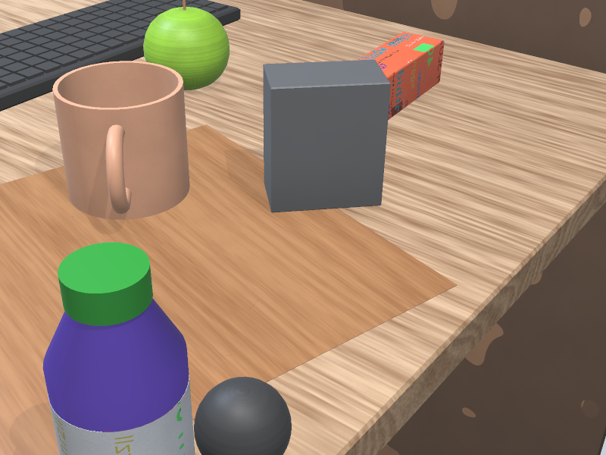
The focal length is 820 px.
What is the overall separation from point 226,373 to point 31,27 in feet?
1.740

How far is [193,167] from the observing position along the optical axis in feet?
1.964

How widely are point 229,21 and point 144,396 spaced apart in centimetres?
66.5

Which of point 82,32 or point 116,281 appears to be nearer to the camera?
point 116,281

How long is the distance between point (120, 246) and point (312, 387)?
0.158 m

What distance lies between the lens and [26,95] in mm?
691

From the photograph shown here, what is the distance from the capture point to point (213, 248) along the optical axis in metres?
0.509

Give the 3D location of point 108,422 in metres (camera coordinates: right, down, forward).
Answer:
(-0.065, 0.065, 0.275)

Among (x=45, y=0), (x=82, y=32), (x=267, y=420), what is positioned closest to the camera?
(x=267, y=420)

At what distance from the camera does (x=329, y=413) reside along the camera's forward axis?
390mm

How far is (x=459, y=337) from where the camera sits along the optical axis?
0.448 metres

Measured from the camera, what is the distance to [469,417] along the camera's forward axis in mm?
1114

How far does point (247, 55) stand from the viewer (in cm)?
79.9

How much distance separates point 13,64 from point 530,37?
50.4cm

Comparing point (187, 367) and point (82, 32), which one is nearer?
point (187, 367)

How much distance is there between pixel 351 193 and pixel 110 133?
162mm

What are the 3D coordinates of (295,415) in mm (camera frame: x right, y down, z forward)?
(-4, 89, 388)

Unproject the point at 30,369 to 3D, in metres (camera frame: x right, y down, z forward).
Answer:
(-0.137, 0.071, 0.412)

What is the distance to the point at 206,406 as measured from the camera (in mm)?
343

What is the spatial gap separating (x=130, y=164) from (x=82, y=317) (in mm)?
262

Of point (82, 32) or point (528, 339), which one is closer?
point (82, 32)

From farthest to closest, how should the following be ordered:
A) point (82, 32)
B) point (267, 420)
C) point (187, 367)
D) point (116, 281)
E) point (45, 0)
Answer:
point (45, 0)
point (82, 32)
point (267, 420)
point (187, 367)
point (116, 281)

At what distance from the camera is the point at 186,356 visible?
0.294 m
